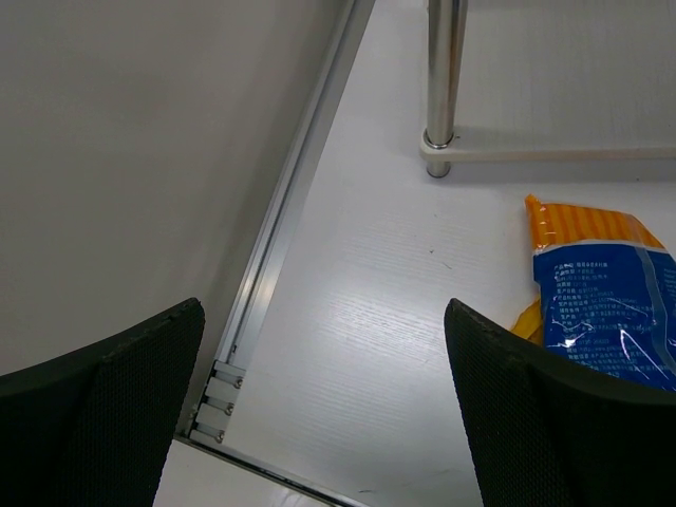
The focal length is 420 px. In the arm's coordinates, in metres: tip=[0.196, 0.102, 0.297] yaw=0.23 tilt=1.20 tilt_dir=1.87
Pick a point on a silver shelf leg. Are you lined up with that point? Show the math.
Silver shelf leg: at (447, 15)
Spot straight below the gripper: (386, 360)
Error right in the image ≈ 0.063 m
Error up in the image ≈ 0.197 m
Image right, in the arm's axes = (cos(yaw), sin(yaw)) = (cos(0.23), sin(0.23)) = (0.974, 0.228)
Image up, in the arm's axes = (-sin(yaw), cos(yaw)) = (-0.228, 0.974)
Move = error right × image right + error up × image up = 0.063 × (0.974, 0.228) + 0.197 × (-0.228, 0.974) = (0.016, 0.206) m
Target = tip + move = (0.196, 0.102) + (0.016, 0.206) = (0.212, 0.308) m
Distance to move = √(0.016² + 0.206²) = 0.207 m
Lined up (within 0.02 m)? 0.207 ≥ 0.02, so no
